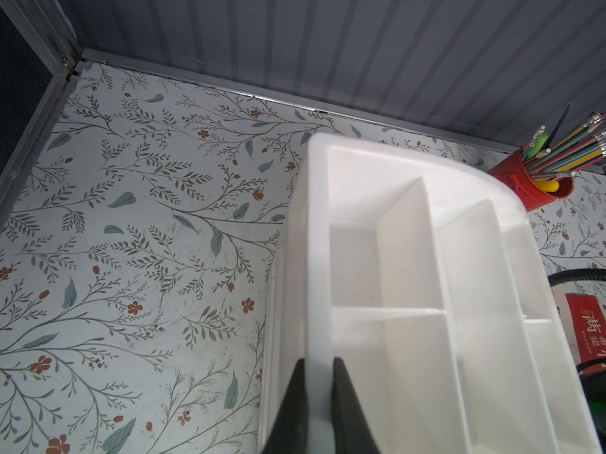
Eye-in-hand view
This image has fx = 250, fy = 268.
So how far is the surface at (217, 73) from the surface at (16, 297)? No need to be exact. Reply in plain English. Somewhere around 41 cm.
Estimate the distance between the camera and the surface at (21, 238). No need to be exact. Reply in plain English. 32 cm, roughly.
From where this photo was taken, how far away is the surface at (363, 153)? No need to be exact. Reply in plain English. Looks like 14 cm.
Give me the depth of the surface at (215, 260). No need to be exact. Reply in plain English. Around 35 cm.
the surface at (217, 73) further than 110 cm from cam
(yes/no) No
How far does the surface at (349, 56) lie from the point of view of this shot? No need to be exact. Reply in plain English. Around 43 cm.
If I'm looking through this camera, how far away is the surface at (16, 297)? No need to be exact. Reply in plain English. It's about 30 cm away.
